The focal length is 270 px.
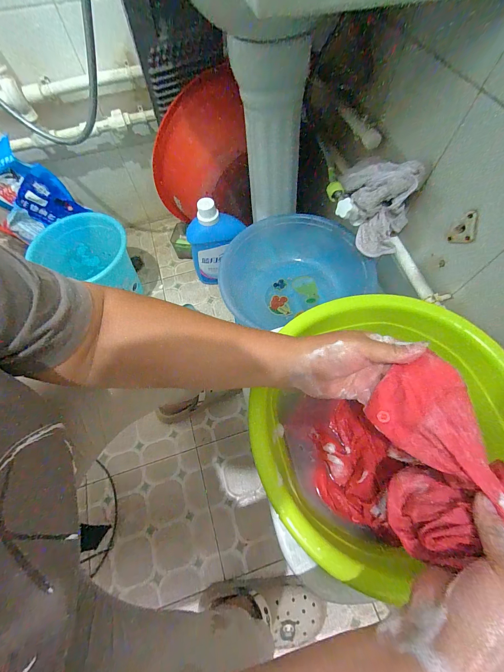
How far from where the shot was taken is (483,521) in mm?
205

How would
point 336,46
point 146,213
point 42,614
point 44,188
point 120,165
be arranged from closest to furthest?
point 42,614, point 336,46, point 44,188, point 120,165, point 146,213

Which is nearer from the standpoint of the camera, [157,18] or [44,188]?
[157,18]

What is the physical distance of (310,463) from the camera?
1.211 feet

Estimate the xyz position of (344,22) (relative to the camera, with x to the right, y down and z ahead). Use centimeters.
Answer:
(13.7, -46.4, 40.4)

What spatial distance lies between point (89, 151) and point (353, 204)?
0.844 meters

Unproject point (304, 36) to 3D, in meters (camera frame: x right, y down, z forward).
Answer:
(0.082, -0.472, 0.429)

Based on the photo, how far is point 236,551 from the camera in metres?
0.645

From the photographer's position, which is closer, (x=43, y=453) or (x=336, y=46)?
(x=43, y=453)

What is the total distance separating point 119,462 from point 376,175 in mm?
902

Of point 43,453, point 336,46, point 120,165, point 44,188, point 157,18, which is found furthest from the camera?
point 120,165

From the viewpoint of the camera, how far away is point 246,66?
51.3cm

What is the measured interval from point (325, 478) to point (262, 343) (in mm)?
207

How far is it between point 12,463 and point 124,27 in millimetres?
903

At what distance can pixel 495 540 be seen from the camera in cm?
19.3

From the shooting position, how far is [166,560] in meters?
0.650

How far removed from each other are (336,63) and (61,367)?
25.26 inches

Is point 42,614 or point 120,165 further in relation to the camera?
point 120,165

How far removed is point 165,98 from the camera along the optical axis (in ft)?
2.350

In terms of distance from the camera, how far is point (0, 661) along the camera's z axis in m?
0.164

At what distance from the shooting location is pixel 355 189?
21.07 inches

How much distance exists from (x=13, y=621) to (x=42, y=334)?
19.5 centimetres

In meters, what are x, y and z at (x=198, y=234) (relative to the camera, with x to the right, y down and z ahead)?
(-0.159, -0.299, 0.806)
